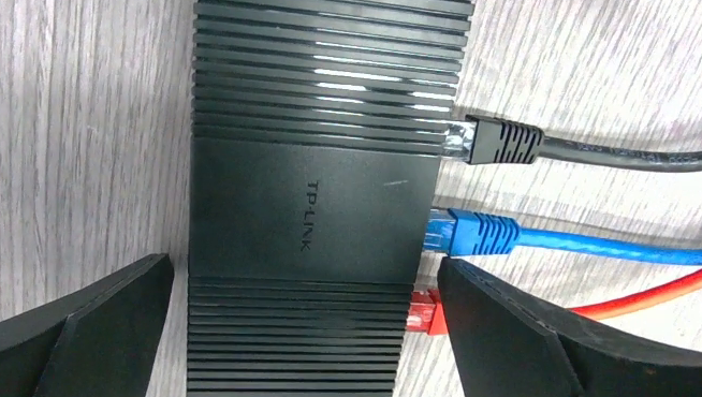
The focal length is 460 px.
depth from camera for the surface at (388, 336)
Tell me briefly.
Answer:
The surface at (388, 336) lies at roughly 14.1cm from the camera.
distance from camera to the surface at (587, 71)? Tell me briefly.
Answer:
The camera sees the surface at (587, 71) at a depth of 15.4cm.
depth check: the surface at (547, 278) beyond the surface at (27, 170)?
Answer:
yes
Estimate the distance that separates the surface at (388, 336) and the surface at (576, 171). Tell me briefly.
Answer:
As the crow flies, the surface at (388, 336) to the surface at (576, 171) is 8.7cm.
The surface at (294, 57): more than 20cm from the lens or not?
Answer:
no
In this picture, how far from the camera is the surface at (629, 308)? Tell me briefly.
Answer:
The camera is separated from the surface at (629, 308) by 17.3cm.
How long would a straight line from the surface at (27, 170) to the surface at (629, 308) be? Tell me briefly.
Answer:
As the crow flies, the surface at (27, 170) to the surface at (629, 308) is 20.6cm.
